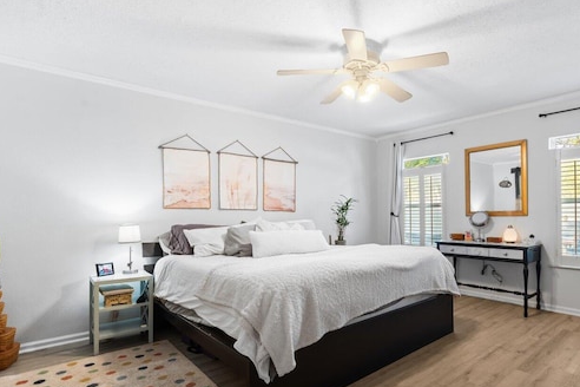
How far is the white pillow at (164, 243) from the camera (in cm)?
382.3
